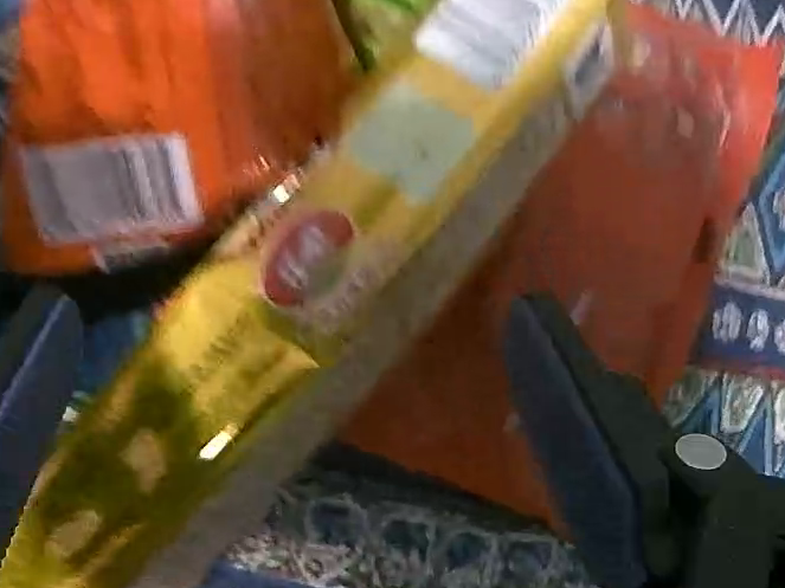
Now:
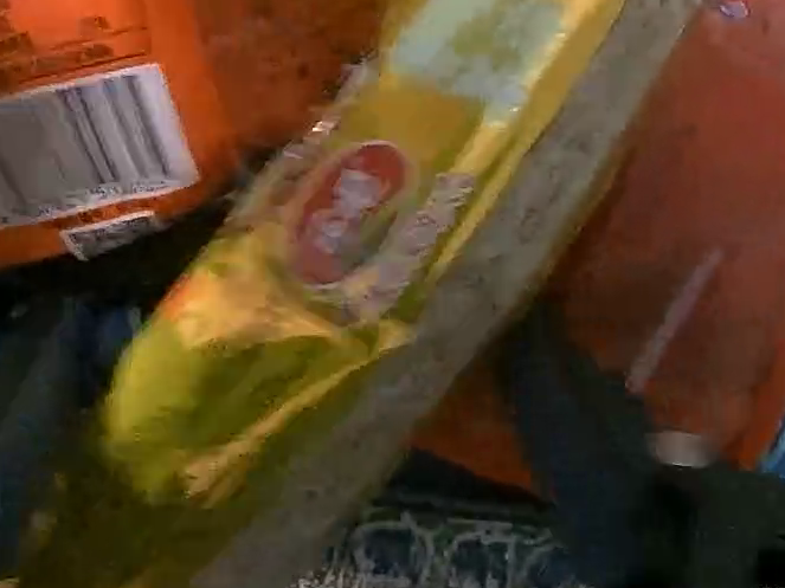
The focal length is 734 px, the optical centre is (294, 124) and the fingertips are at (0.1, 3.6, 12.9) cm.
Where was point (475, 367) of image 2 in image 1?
[403, 372]
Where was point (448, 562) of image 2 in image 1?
[379, 536]
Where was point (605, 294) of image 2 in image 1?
[506, 324]
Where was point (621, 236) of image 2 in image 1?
[513, 286]
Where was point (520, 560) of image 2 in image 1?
[438, 538]
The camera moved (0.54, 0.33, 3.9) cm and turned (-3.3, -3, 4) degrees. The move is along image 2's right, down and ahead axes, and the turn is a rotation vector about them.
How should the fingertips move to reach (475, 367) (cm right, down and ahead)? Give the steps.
Match in image 1: (403, 372)
Lens distortion: noticeable, but triangulation still works here
With the camera's turn undone = (403, 372) rotated by (3.3, 3, -4) degrees = (456, 319)
Shift in y = 319 - 367 = -48 px
Pixels from centre = 319 - 124 = 195 px
Depth = (focal length · move down - pixels from centre · move ahead) / shift = (734 · 0.33 - 195 · 3.9) / (-48) = (242.22 - 760.5) / (-48) = -518.28 / (-48) = 10.8 cm
Right of the camera ≈ 2.8 cm
Down from the camera ≈ 3.8 cm
From the fingertips = (right, down, depth) - fingertips = (2.8, 3.8, 10.8) - (0.1, 3.6, 12.9) = (2.7, 0.2, -2.1) cm
Between the fingers? maybe
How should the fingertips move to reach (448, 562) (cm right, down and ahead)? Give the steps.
Match in image 1: (379, 536)
Lens distortion: noticeable, but triangulation still works here
With the camera's turn undone = (379, 536) rotated by (3.3, 3, -4) degrees = (442, 477)
Shift in y = 477 - 562 = -85 px
Pixels from centre = 477 - 124 = 353 px
Depth = (focal length · move down - pixels from centre · move ahead) / shift = (734 · 0.33 - 353 · 3.9) / (-85) = (242.22 - 1376.7) / (-85) = -1134.48 / (-85) = 13.3 cm
Right of the camera ≈ 3.3 cm
Down from the camera ≈ 9.3 cm
From the fingertips = (right, down, depth) - fingertips = (3.3, 9.3, 13.3) - (0.1, 3.6, 12.9) = (3.2, 5.7, 0.4) cm
Between the fingers? no
